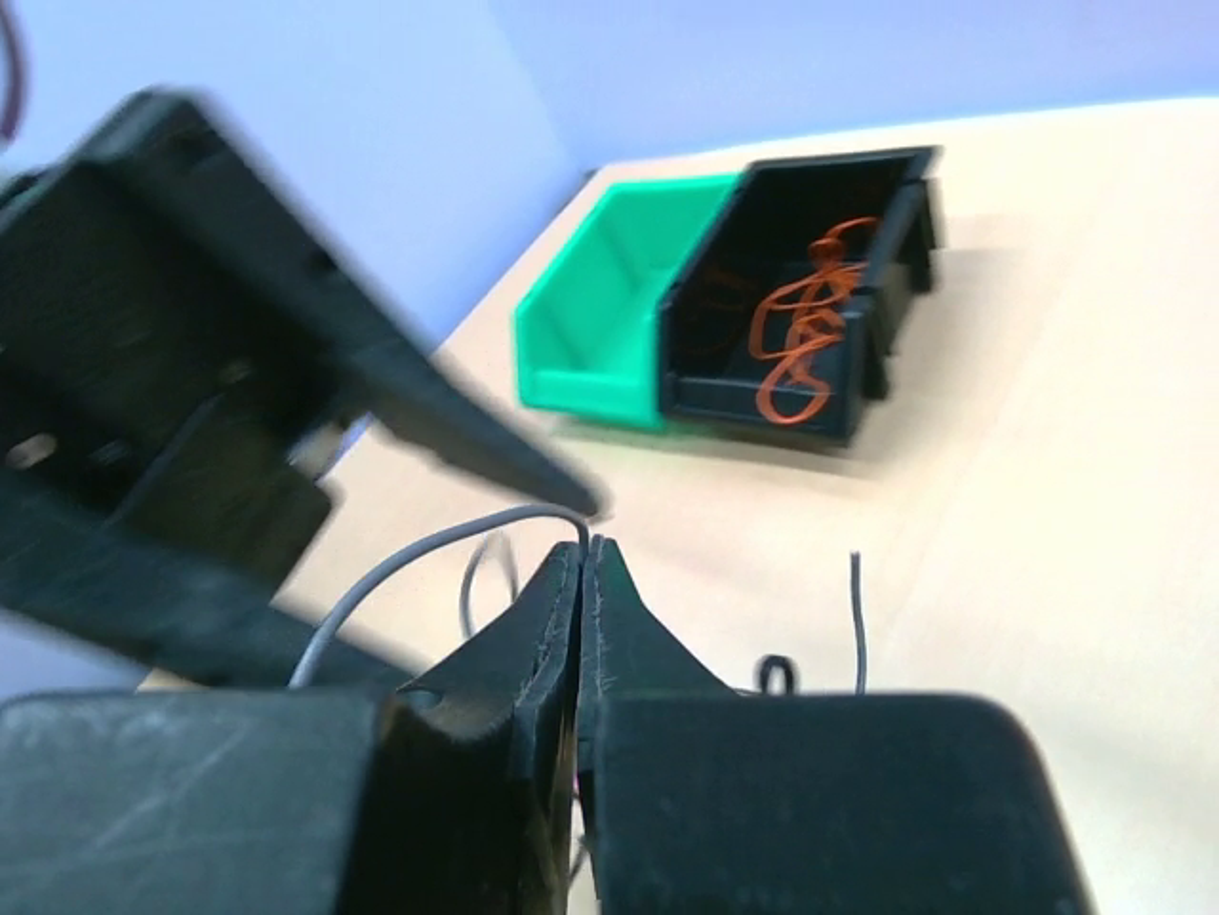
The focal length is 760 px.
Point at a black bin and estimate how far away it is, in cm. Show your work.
Position in the image: (852, 189)
Edge pixels: (688, 262), (911, 299)
Apparent span = √((911 − 688)² + (299 − 262)²) = 226 px
Real span ≈ 13.0 cm
Depth = focal length × real span ÷ apparent span = 760 × 13.0 ÷ 226 = 43.7 cm
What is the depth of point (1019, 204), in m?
0.469
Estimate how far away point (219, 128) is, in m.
0.150
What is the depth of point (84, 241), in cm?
14.6
